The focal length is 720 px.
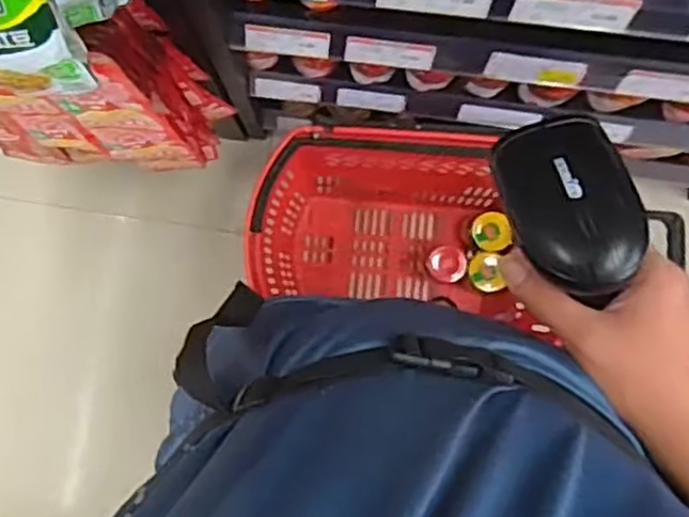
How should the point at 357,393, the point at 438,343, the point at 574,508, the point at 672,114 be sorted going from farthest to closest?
the point at 672,114, the point at 438,343, the point at 357,393, the point at 574,508

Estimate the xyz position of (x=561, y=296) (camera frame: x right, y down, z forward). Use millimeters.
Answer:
(115, 19, 422)

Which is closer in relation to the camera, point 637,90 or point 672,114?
point 637,90

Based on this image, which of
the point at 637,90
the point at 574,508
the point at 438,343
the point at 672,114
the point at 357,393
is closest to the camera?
the point at 574,508

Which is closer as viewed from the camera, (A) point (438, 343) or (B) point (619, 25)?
(A) point (438, 343)

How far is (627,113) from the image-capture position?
1.009 m

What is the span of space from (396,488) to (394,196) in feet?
3.329

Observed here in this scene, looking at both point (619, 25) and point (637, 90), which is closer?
point (619, 25)

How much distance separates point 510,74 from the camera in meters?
0.807

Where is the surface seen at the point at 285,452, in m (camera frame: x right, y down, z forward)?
(-0.025, 0.079, 0.300)

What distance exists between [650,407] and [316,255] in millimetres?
914

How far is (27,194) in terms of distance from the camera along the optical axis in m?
1.578

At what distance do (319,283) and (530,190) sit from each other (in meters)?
0.898

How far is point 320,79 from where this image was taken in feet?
3.196

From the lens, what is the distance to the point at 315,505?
0.255 metres

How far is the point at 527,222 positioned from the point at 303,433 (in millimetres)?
183

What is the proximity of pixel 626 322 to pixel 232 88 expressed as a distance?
0.686 metres

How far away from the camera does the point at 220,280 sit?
1.373 m

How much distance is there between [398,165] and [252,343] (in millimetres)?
672

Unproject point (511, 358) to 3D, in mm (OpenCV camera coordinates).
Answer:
(82, 50, 396)

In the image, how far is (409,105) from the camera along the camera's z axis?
100.6 cm

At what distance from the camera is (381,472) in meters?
0.279

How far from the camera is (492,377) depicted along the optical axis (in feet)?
1.217
